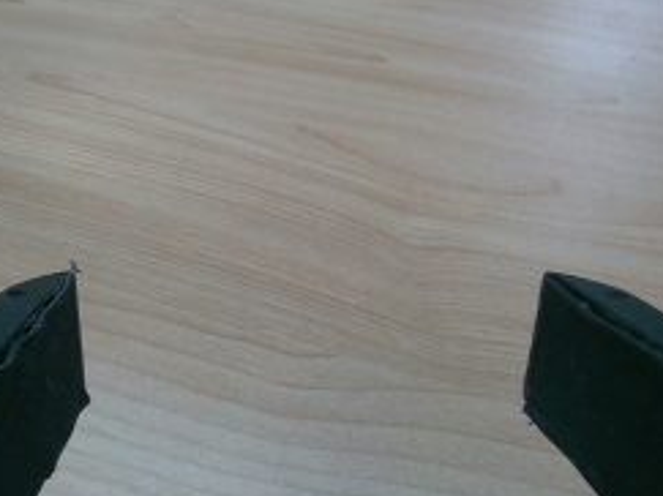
- Depth of the point at (511, 42) minus depth of the point at (113, 224) in millimeters?
- 97mm, approximately.
- From the point at (508, 61), how far is the point at (165, 192) in millimeters?
- Around 167mm, point to point.
- Which has the larger distance to the camera, the point at (121, 205) or the point at (268, 6)?
- My answer is the point at (268, 6).
- Report the depth value at the point at (508, 61). (in millimeters)
- That's 277mm.
- how far apart the point at (268, 6) and the point at (113, 224)
(in millimeters)
- About 152mm.
